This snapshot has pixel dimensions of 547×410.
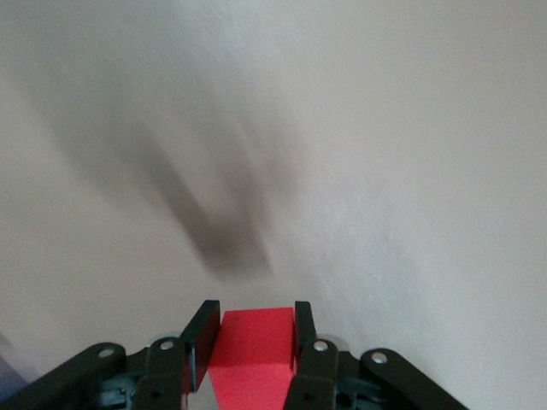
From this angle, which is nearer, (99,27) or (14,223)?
(99,27)

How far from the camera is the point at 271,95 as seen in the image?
0.573 feet

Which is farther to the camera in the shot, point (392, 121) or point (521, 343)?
point (521, 343)

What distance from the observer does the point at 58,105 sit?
17.9cm

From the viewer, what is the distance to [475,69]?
0.550 feet

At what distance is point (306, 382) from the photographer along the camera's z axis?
0.091 meters

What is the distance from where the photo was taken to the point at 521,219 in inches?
7.52

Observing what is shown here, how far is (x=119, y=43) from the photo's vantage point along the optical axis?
0.553 ft

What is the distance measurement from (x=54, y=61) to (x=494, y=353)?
0.324 m

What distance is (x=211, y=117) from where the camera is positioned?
0.179 meters

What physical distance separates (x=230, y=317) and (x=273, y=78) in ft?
0.395

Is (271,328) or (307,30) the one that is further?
(307,30)

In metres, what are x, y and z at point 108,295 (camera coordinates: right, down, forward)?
(-0.108, 0.056, 0.213)

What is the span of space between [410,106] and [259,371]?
14.7cm

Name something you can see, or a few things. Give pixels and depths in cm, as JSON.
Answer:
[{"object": "red cube", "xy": [255, 342], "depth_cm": 13.0}]

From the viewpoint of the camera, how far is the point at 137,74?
0.173 meters

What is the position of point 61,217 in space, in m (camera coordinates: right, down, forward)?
(-0.129, 0.005, 0.198)

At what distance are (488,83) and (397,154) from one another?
0.057 metres
